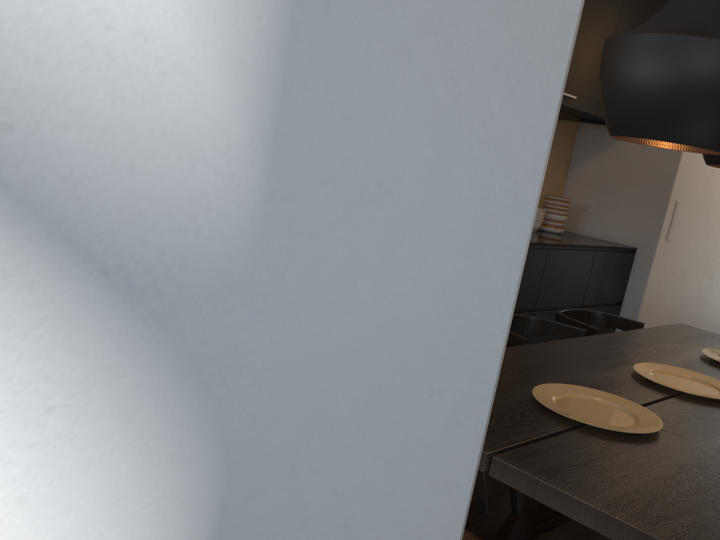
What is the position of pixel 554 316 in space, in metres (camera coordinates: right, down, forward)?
(1.29, 0.31, 4.81)

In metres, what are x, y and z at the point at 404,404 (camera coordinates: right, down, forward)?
(0.02, 0.05, 0.26)

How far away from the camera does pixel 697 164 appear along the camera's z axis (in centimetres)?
547

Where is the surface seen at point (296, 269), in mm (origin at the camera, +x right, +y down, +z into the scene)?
(-18, 0, 205)

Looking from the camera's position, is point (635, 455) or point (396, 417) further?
point (635, 455)

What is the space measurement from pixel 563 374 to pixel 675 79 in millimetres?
1018

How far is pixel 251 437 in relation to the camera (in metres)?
0.21

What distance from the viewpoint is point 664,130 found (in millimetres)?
1728

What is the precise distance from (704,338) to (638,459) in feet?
6.43

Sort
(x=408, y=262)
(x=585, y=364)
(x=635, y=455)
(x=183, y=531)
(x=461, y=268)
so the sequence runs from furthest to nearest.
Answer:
(x=585, y=364)
(x=635, y=455)
(x=461, y=268)
(x=408, y=262)
(x=183, y=531)

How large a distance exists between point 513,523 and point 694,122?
5.44 ft

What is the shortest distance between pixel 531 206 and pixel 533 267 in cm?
430

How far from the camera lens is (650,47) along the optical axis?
1692mm

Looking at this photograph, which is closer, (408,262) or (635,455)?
(408,262)

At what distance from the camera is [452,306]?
0.86 ft

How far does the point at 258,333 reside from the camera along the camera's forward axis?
0.20 meters

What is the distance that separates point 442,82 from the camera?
0.23m

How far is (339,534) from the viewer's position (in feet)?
0.81

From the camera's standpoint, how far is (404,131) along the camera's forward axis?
0.73 feet

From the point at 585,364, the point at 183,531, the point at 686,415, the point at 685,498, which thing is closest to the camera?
the point at 183,531

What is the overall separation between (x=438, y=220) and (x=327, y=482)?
0.31 ft

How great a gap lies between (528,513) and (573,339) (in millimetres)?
707
